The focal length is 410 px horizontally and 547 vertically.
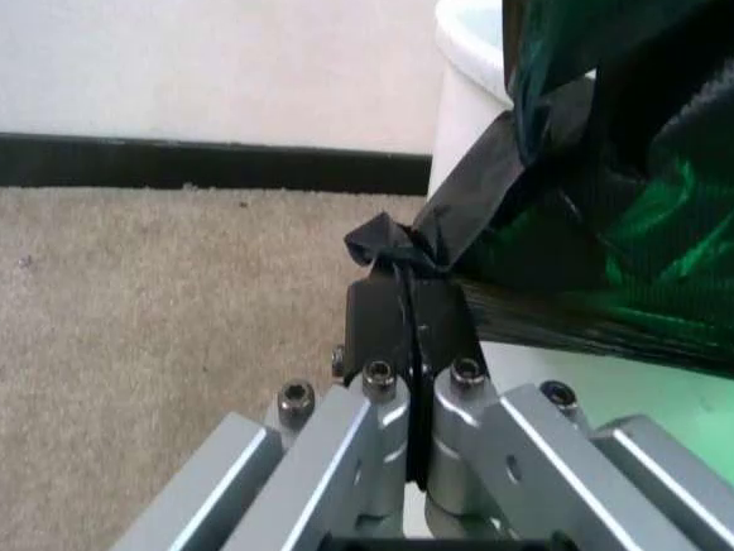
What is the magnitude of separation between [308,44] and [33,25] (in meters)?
0.30

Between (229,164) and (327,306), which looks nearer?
(327,306)

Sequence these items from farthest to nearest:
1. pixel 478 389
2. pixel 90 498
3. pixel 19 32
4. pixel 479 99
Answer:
pixel 19 32 → pixel 90 498 → pixel 479 99 → pixel 478 389

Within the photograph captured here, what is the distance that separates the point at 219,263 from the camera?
1.538 ft

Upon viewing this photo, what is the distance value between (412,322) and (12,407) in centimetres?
37.8

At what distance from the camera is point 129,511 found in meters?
0.29

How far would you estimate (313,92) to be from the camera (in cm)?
52.7

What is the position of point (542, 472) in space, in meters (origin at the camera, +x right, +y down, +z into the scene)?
(0.029, 0.024, 0.068)

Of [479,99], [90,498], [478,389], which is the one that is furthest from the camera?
[90,498]

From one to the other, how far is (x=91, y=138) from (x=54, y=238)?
0.346ft

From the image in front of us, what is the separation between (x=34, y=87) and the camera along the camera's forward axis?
1.501ft

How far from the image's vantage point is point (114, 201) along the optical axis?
0.50 m

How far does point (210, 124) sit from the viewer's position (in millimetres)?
519

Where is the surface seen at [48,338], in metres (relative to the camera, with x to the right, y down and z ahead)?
(-0.296, 0.044, 0.374)

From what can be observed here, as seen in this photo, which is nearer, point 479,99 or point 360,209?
point 479,99

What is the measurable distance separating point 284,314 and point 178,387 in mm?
119

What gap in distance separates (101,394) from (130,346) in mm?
44

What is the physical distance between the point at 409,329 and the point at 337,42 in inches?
18.12

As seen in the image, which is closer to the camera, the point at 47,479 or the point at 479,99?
the point at 479,99

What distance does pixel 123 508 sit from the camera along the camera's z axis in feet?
0.96

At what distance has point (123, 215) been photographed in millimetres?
490

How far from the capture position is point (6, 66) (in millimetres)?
442

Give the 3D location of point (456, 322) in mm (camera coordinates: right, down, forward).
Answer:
(23, 9, 107)
